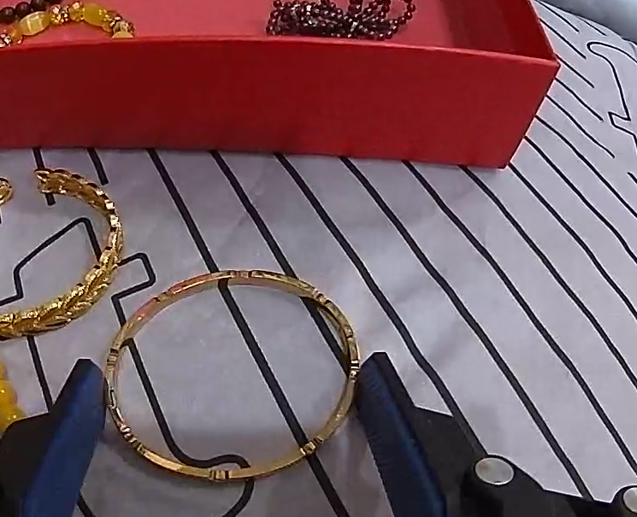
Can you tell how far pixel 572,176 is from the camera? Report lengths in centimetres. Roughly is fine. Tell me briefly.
Maybe 18cm.
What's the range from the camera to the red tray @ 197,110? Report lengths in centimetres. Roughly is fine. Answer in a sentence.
Its depth is about 15cm.
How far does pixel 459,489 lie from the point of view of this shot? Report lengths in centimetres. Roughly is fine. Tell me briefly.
8cm from the camera.
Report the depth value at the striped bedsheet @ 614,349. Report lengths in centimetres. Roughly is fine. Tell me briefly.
Looks like 14cm.
